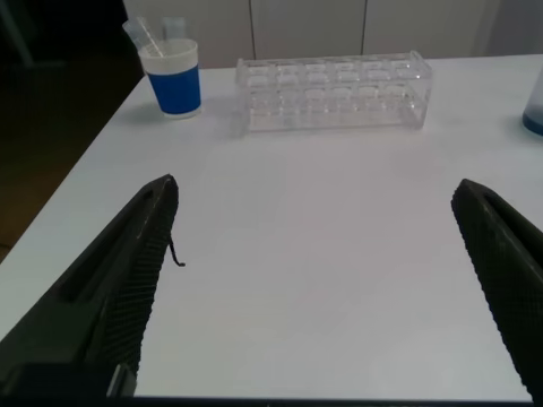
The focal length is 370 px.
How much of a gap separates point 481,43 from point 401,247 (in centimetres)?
116.9

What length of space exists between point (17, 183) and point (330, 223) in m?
1.969

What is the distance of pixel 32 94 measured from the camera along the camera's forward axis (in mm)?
2614

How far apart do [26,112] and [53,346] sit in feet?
9.443

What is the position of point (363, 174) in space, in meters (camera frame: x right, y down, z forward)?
(0.102, -0.032, 0.401)

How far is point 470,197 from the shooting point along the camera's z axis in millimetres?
106

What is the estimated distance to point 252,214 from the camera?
36.4 cm

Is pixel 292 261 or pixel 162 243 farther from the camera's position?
pixel 292 261

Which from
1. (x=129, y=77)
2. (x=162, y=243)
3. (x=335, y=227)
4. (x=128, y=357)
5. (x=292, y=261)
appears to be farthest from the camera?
(x=129, y=77)

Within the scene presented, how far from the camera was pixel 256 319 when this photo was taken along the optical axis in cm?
27.8

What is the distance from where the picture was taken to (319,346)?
0.258 meters

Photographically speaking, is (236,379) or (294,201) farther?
(294,201)

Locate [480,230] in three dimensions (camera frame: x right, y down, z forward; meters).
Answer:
(0.058, 0.007, 0.100)

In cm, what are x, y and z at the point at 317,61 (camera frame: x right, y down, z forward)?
(6.2, -19.0, 48.6)

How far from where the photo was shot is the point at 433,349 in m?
0.250

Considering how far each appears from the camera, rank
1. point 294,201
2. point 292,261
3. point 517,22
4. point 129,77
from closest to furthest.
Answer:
point 292,261 → point 294,201 → point 517,22 → point 129,77

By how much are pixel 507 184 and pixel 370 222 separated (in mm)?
160

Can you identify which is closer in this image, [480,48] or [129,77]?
[480,48]

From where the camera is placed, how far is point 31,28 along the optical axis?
3067 mm

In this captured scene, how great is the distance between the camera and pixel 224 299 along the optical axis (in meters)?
0.293

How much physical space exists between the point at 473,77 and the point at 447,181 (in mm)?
299

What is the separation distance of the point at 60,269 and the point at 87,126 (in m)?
2.155

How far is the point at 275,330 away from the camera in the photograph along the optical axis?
270mm
